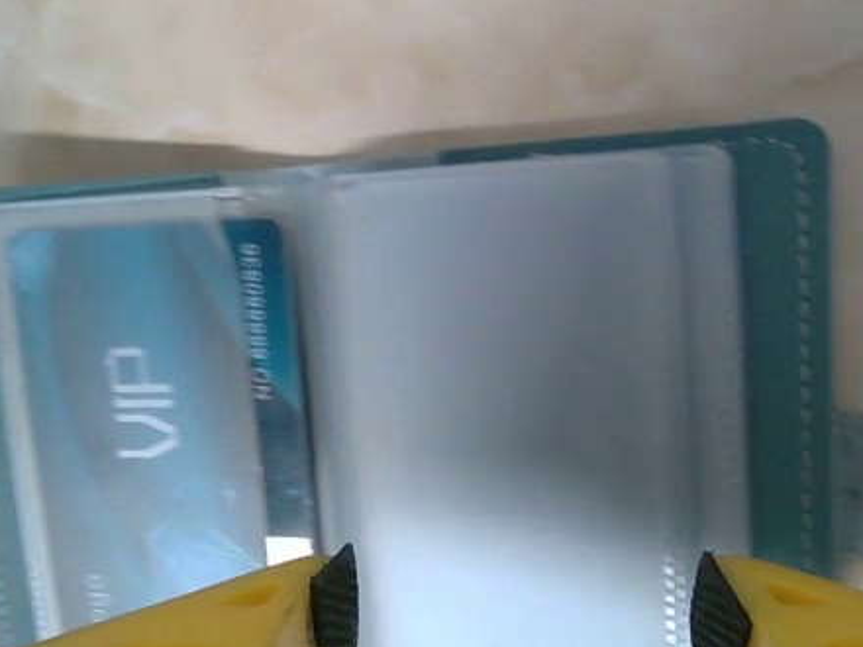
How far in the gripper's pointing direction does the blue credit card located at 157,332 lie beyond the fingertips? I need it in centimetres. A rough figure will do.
5 centimetres

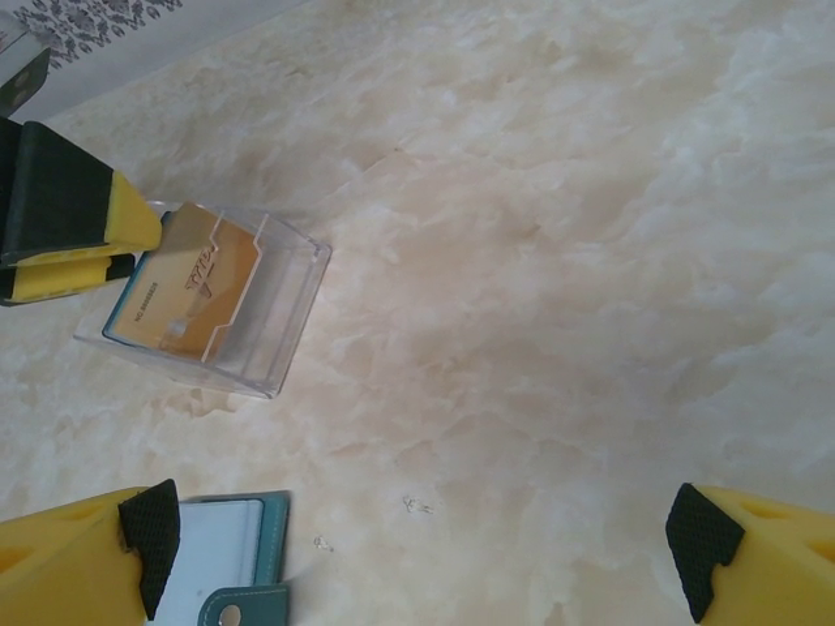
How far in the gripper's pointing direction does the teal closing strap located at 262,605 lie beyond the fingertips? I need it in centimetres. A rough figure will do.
8 centimetres

